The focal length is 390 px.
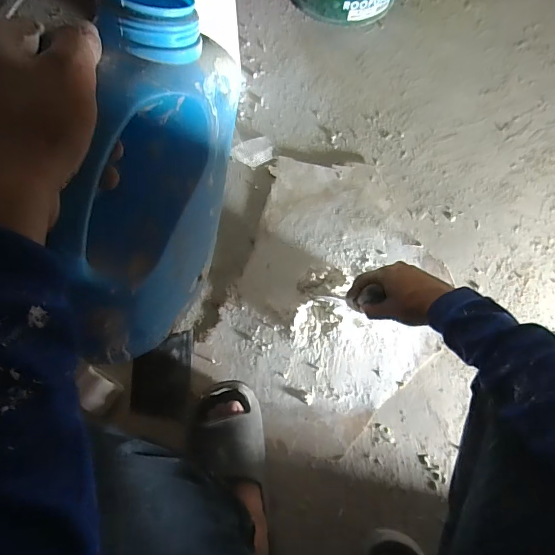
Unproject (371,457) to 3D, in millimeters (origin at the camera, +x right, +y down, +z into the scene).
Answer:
(154, 295, 642)

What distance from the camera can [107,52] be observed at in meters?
0.238

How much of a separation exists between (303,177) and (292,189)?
0.035m

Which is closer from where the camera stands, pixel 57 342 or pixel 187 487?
pixel 57 342

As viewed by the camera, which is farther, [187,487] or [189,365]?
[189,365]

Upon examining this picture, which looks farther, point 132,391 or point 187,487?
point 132,391

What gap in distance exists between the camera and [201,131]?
293mm

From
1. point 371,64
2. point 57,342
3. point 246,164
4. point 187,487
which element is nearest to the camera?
point 57,342

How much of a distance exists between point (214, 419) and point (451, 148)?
0.693m

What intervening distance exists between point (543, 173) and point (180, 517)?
901mm

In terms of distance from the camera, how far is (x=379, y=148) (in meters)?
0.792

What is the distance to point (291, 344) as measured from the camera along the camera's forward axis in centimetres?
67.4

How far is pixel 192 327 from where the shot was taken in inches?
26.88

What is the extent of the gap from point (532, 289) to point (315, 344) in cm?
42.3

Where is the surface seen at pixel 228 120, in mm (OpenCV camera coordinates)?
(-41, -132, 328)

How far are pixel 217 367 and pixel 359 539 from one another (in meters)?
0.342

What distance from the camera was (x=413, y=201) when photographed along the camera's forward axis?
762 millimetres

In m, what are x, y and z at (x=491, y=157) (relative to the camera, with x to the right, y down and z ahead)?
(0.438, -0.246, 0.800)

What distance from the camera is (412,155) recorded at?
0.789 metres

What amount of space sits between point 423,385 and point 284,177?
0.456 m

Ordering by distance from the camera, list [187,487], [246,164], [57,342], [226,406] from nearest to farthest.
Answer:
[57,342], [187,487], [226,406], [246,164]

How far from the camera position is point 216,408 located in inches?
24.54

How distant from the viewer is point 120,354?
362mm
